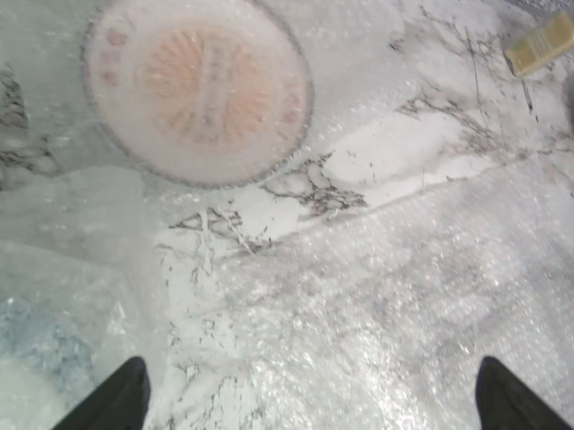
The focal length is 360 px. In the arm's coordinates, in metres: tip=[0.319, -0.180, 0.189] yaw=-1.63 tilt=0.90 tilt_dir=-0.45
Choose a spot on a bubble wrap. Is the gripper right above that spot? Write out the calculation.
Bubble wrap: pixel (375, 308)
Going straight down, the gripper lands at: (191, 329)
Offset right in the picture ≈ 0.150 m
Offset up in the picture ≈ 0.012 m
Picture right, in the arm's axes = (cos(yaw), sin(yaw)) = (cos(-1.63), sin(-1.63)) = (-0.059, -0.998)
Picture up, in the arm's axes = (-sin(yaw), cos(yaw)) = (0.998, -0.059)
Move = offset right × picture right + offset up × picture up = 0.150 × (-0.059, -0.998) + 0.012 × (0.998, -0.059) = (0.003, -0.150) m
Target = tip + move = (0.319, -0.180) + (0.003, -0.150) = (0.322, -0.330) m
Length of the move = √(0.003² + (-0.150)²) = 0.150 m
Lined up (within 0.02 m)? 0.150 ≥ 0.02, so no
